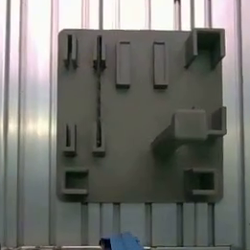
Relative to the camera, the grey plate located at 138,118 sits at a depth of 18.7 inches.
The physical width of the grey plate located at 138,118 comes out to 8.0 inches.
